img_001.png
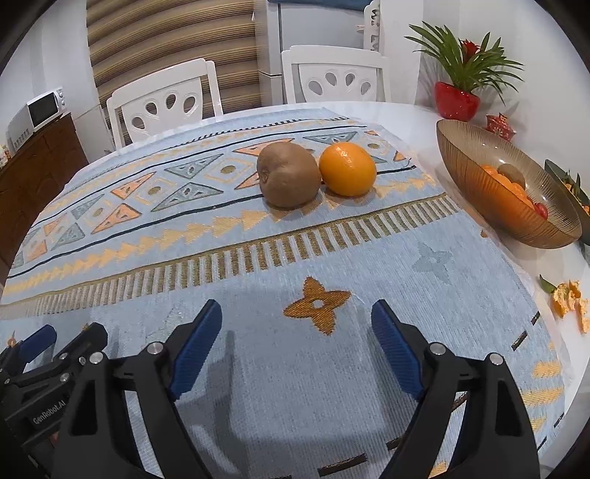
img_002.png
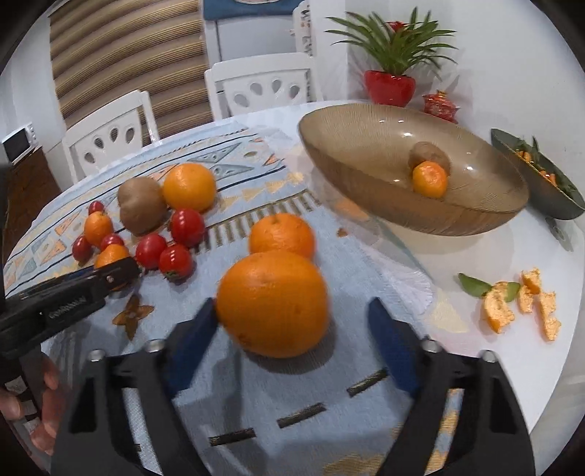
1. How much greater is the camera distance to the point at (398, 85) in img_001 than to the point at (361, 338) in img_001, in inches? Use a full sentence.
The difference in camera distance, the point at (398, 85) in img_001 minus the point at (361, 338) in img_001, is 19.2 inches.
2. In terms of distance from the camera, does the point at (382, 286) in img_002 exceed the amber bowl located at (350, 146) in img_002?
no
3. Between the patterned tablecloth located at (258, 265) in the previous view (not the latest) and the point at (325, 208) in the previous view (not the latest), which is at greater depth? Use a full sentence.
Of the patterned tablecloth located at (258, 265) in the previous view (not the latest) and the point at (325, 208) in the previous view (not the latest), the more remote from the camera is the point at (325, 208) in the previous view (not the latest).
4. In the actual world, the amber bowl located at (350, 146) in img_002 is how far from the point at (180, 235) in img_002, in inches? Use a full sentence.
The distance separating the amber bowl located at (350, 146) in img_002 and the point at (180, 235) in img_002 is roughly 9.5 inches.
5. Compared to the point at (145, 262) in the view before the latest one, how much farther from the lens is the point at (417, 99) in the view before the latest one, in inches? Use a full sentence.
The offset in depth of the point at (417, 99) in the view before the latest one relative to the point at (145, 262) in the view before the latest one is 16.0 inches.
